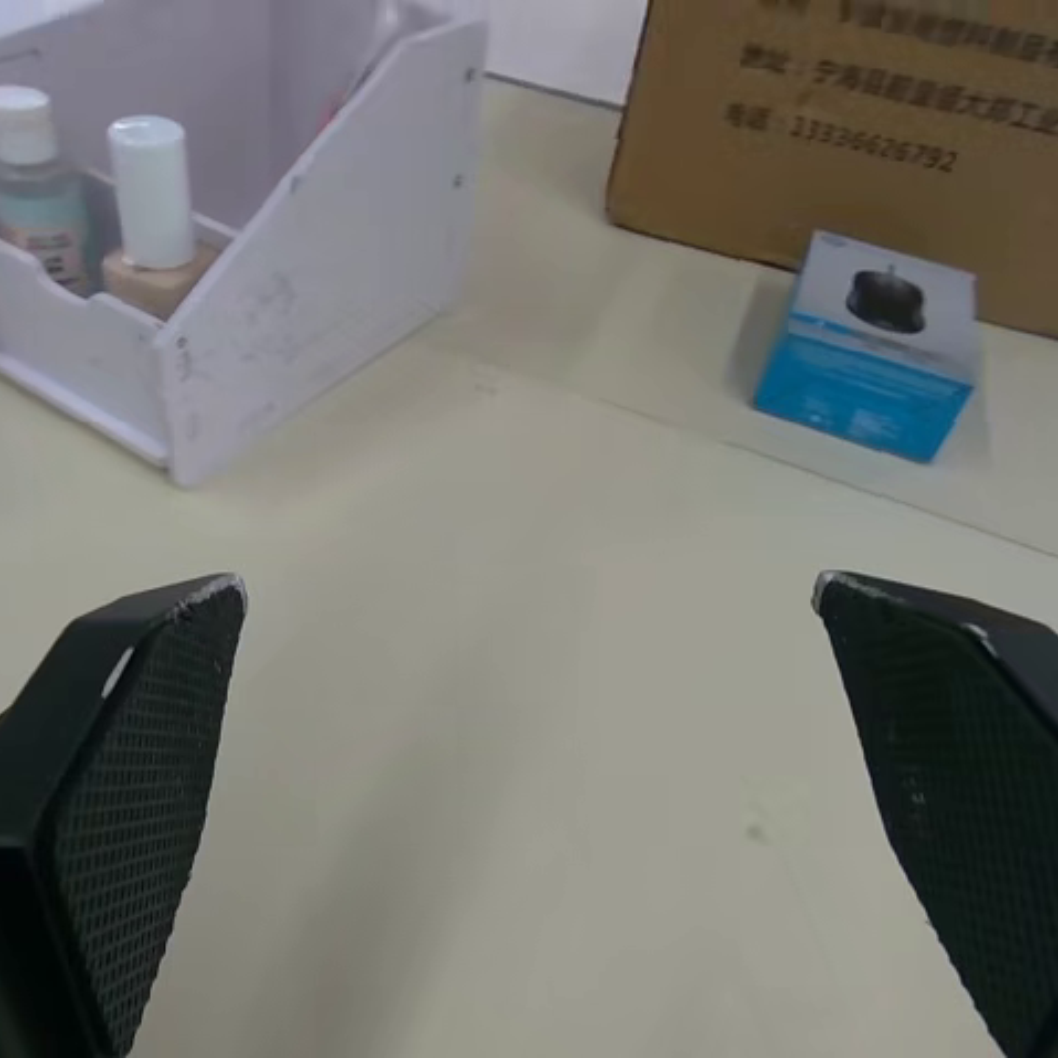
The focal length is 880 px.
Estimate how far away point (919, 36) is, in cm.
41.9
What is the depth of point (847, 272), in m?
0.411
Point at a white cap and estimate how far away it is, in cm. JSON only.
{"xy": [151, 184], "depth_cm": 27.2}
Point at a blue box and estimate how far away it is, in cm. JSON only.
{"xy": [877, 361], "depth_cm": 36.7}
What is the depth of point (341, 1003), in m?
0.202
